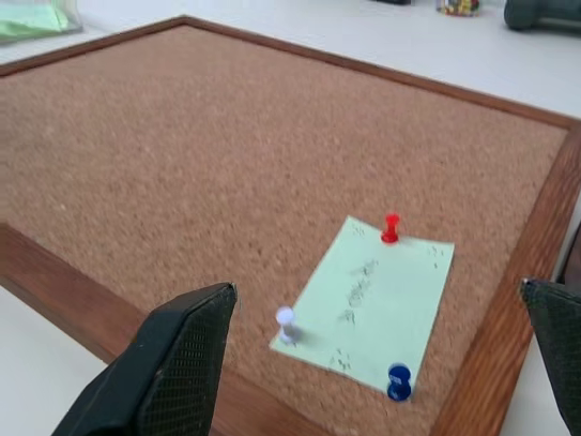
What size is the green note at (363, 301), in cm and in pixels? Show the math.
Real size ≈ 5.1 cm
Edge pixels: (306, 284), (433, 323)
Size in pixels = sqrt((433 - 306)^2 + (323 - 284)^2) = 133 px
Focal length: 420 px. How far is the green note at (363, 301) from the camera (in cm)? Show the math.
Depth = focal length * real size / size in pixels = 420 * 5.1 / 133 = 16.1 cm
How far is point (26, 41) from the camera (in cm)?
40.6
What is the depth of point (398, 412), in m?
0.130
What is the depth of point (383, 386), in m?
0.136
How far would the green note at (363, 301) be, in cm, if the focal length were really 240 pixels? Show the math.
Depth = focal length * real size / size in pixels = 240 * 5.1 / 133 = 9.2 cm
